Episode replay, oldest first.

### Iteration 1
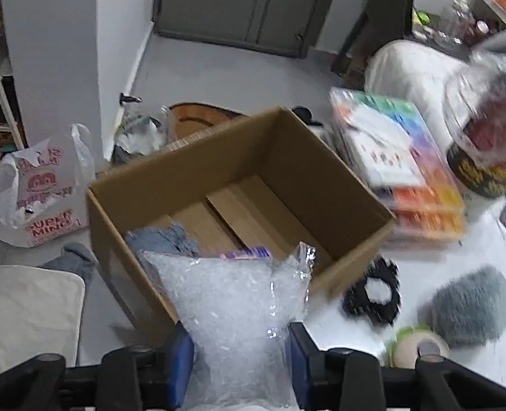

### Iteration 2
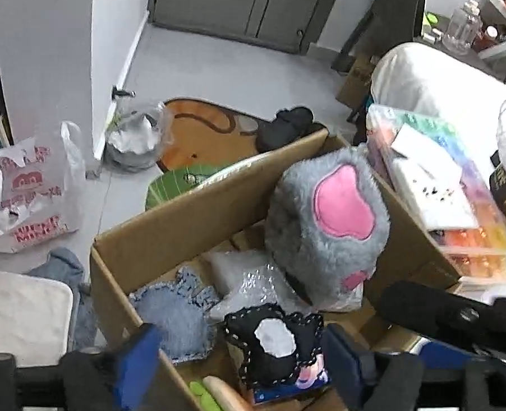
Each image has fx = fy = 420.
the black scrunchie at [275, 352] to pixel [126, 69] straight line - 1.374 m
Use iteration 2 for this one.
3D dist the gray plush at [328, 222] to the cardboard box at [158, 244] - 0.109 m
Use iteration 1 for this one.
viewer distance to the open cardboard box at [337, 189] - 0.373 m
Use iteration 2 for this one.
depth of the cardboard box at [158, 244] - 0.263 m
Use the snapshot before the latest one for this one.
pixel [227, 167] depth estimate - 0.406 m
